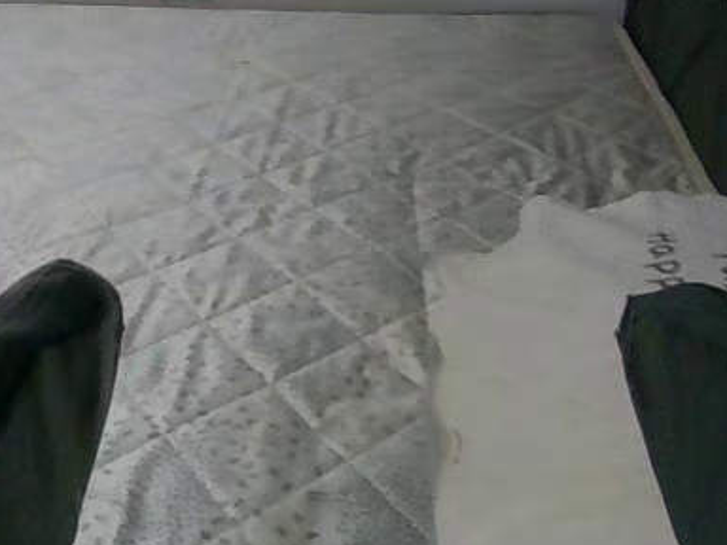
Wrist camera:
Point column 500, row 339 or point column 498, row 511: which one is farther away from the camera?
point column 500, row 339

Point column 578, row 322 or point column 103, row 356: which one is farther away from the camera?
point column 578, row 322

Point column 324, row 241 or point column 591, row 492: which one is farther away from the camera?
point column 324, row 241

